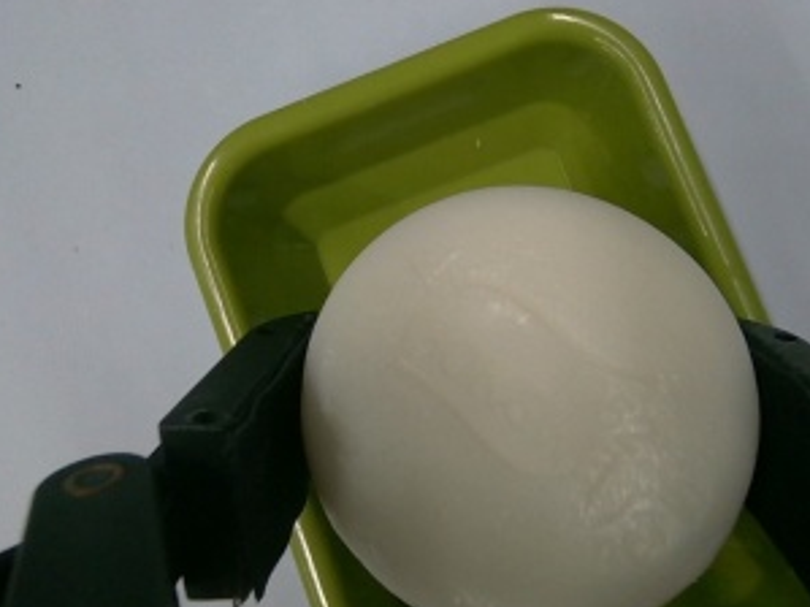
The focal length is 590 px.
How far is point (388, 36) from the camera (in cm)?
14.4
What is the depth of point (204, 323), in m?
0.14
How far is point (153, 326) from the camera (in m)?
0.14
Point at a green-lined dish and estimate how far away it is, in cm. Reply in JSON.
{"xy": [532, 104], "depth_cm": 12.1}
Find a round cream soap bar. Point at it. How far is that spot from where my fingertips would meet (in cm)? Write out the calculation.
Where the fingertips would meet: pixel (503, 340), depth ~ 11.2 cm
Round cream soap bar: pixel (532, 388), depth ~ 7.0 cm
Forward = object depth - fingertip depth = 7.0 - 11.2 = -4.2 cm
Right of the fingertips ~ 0.0 cm
Down from the fingertips ~ 0.3 cm
Distance = sqrt(forward**2 + right**2 + down**2) = sqrt((-4.2)**2 + 0.0**2 + 0.3**2) = 4.2 cm
